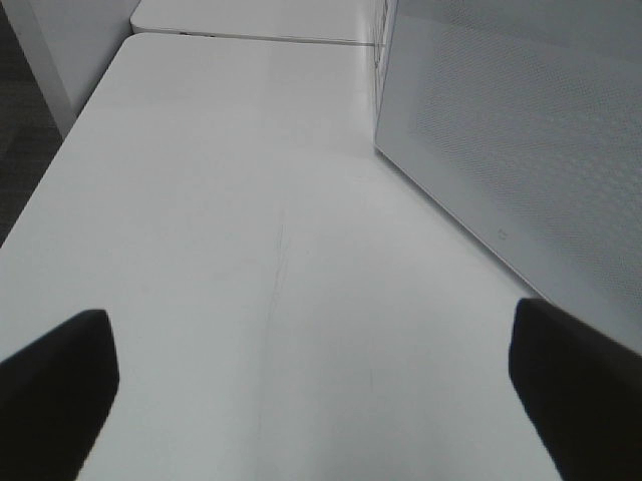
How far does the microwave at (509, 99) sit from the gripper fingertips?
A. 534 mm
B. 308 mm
B.
